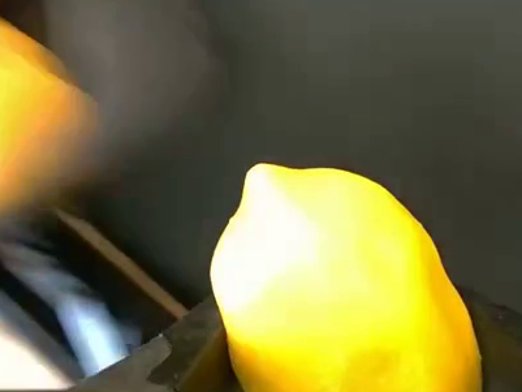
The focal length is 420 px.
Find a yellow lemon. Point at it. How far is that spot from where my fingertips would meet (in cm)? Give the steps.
Where the fingertips would meet: pixel (350, 302), depth ≈ 11.0 cm
Yellow lemon: pixel (354, 354), depth ≈ 7.5 cm
Ahead = object depth - fingertip depth = 7.5 - 11.0 = -3.5 cm
Right of the fingertips ≈ -0.2 cm
Down from the fingertips ≈ 0.3 cm
Distance = √(ahead² + right² + down²) = √((-3.5)² + (-0.2)² + 0.3²) = 3.5 cm
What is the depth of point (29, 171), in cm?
15.5
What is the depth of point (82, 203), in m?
0.21
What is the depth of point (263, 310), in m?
0.08
